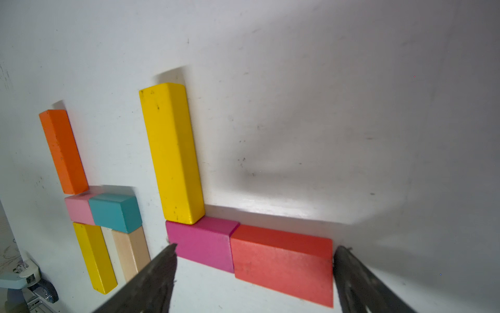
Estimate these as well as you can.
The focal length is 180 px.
jaw tips to the magenta block near [202, 239] forward along the tool axis (millimeters) = 24
jaw tips to the blue block near [115, 209] forward along the tool axis (millimeters) = 62
jaw tips to the yellow block near [164, 100] forward along the tool axis (millimeters) = 49
tool tip to the red block near [283, 261] (millimeters) = 18
Image up/down needed from the tool axis for the yellow block near [164, 100] = up
L/R of the magenta block near [202, 239] w.r.t. gripper = left
